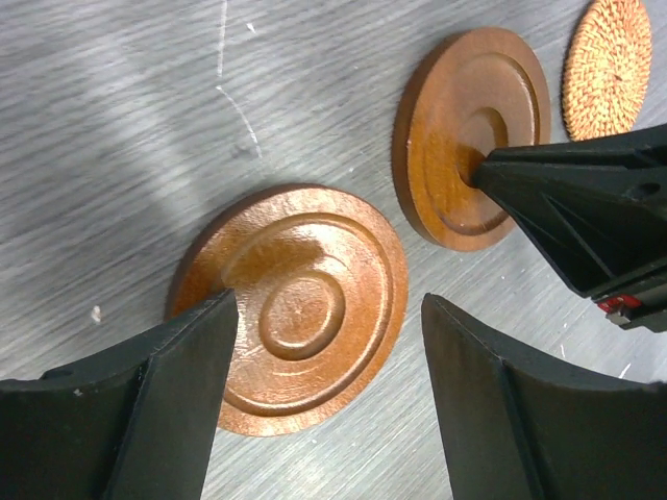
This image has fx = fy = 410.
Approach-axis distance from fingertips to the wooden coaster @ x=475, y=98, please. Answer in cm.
~10 centimetres
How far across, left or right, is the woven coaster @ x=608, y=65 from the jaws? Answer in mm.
right by 174 millimetres
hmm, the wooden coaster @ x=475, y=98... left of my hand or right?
right
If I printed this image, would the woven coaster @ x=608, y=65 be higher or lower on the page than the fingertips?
higher
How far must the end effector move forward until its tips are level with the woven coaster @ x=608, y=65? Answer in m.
~0.17 metres
